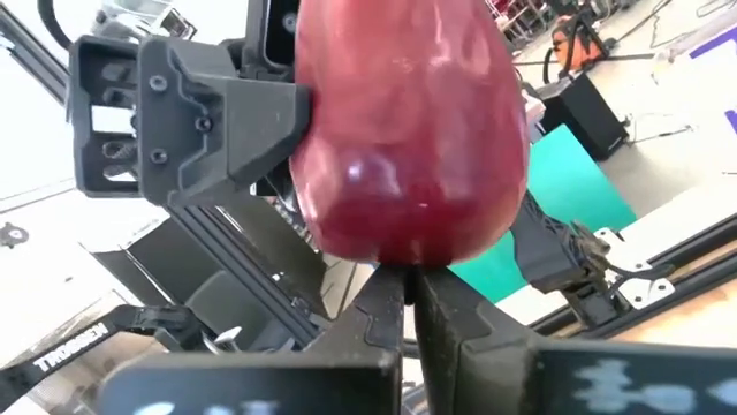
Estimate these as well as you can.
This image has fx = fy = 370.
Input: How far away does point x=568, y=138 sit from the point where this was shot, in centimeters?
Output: Somewhere near 158.7 cm.
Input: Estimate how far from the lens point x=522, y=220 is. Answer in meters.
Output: I'd say 0.484 m.
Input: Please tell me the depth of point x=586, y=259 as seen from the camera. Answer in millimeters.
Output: Approximately 473 mm.
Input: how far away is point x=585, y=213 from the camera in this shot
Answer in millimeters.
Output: Point x=585, y=213 sits about 1480 mm away.
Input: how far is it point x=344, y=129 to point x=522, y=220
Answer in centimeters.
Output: I'd say 44.6 cm.
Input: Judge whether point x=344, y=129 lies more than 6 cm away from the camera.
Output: yes
